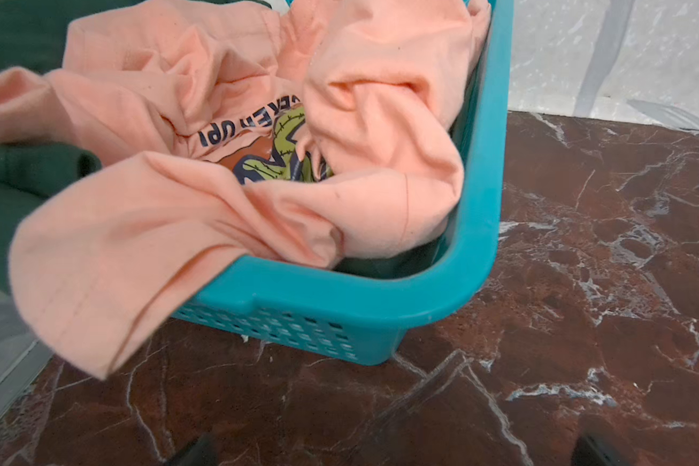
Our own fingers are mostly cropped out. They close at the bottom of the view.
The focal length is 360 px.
Input: Is the basket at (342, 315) less than 0.6 inches from where the fingers end?
Output: no
